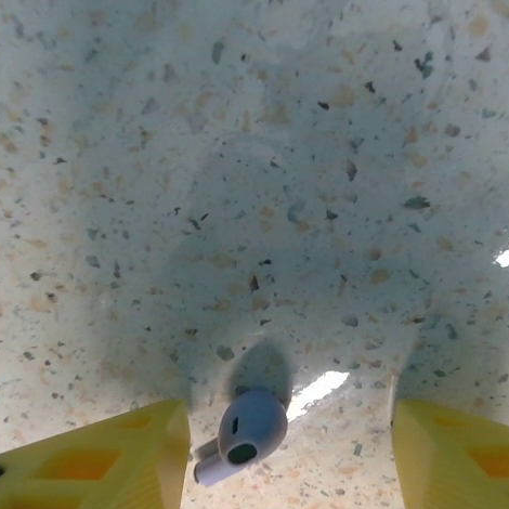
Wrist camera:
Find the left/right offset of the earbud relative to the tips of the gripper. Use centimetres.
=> Left by 0.8 cm
